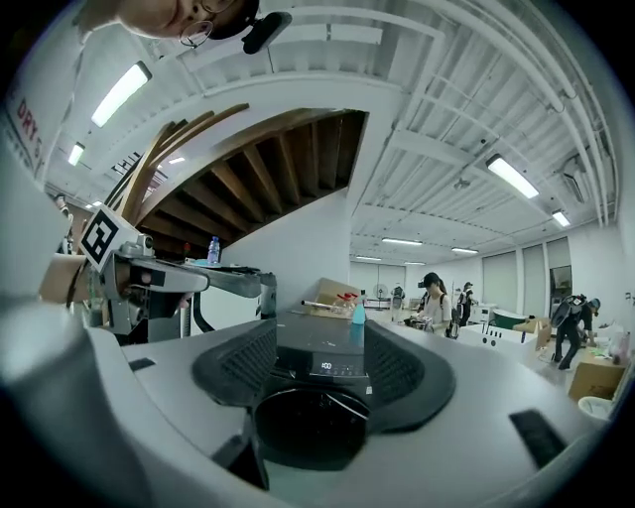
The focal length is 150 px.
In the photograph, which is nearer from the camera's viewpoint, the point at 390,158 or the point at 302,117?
the point at 302,117

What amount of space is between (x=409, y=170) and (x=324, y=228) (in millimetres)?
1440

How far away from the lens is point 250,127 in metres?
0.88

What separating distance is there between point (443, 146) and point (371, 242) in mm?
3705

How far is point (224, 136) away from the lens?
0.88 meters

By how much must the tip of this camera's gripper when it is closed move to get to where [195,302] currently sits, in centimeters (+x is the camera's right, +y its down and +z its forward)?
(-63.1, 21.9, 52.7)

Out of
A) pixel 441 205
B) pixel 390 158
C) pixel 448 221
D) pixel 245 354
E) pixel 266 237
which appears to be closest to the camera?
pixel 245 354

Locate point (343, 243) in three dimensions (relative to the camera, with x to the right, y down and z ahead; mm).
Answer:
(374, -95, 2187)

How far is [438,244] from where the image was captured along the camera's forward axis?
415.0 cm

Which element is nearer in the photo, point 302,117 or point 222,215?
point 302,117

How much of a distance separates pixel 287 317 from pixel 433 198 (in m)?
2.91

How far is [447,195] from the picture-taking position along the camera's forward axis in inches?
79.30

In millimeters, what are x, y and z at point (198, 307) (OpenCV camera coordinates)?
(-622, 298, 635)

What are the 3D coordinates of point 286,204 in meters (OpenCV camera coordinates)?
(-0.457, -0.644, 2.066)

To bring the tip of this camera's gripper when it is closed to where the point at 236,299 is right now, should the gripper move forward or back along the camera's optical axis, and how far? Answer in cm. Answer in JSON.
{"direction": "forward", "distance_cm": 60.7}

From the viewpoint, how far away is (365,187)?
190.4 cm

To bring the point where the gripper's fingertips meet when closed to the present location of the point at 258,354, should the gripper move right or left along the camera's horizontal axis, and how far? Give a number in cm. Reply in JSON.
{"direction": "left", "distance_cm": 2.7}

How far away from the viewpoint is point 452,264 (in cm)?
457.0

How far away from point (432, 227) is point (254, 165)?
401.4 centimetres

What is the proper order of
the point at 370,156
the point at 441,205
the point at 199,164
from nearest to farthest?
the point at 199,164
the point at 370,156
the point at 441,205

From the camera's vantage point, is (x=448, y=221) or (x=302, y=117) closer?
(x=302, y=117)

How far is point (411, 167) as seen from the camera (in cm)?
165.2

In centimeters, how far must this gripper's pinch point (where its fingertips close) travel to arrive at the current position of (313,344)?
54.0

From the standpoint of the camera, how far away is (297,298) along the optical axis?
6.449 ft

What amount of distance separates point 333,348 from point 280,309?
1576 mm

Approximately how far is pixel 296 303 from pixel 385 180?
7.208ft

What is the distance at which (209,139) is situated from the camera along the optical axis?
876 mm
